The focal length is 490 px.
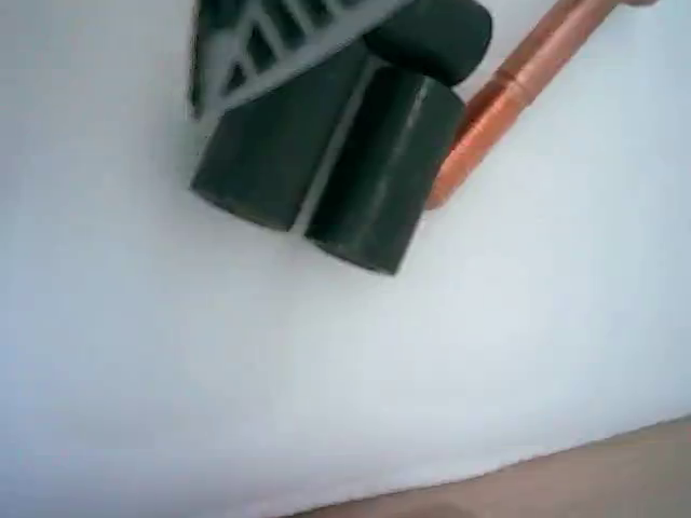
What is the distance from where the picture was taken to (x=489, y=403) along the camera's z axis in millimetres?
167

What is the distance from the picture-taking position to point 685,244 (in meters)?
0.153

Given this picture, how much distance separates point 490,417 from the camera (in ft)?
0.546

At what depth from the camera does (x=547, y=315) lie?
0.540 ft

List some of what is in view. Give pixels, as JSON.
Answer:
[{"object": "white sheet", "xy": [325, 368]}, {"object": "copper bolt", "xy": [507, 97]}]

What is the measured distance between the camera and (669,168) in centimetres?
15.5
